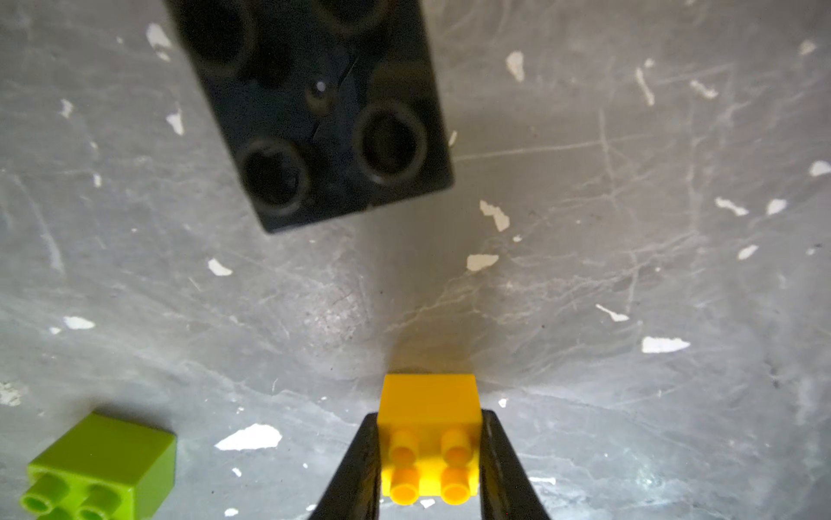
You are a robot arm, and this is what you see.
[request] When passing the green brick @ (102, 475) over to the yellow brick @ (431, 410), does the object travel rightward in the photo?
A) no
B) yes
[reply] B)
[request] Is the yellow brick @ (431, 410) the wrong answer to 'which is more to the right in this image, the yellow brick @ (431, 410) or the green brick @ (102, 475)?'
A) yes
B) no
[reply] B)
